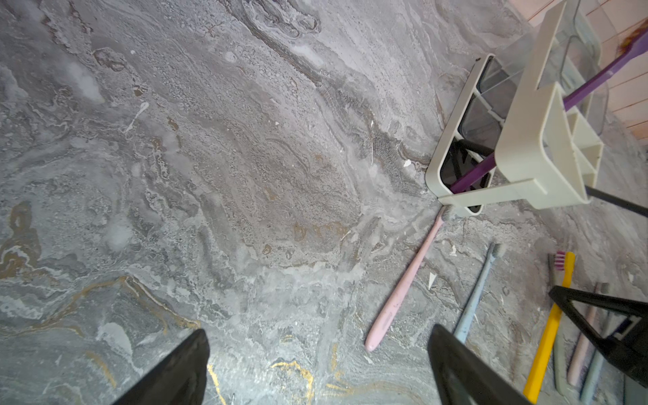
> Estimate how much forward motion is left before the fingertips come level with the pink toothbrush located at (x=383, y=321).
roughly 9.3 centimeters
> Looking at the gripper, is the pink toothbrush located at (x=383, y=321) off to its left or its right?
right
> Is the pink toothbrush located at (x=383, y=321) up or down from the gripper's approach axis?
down
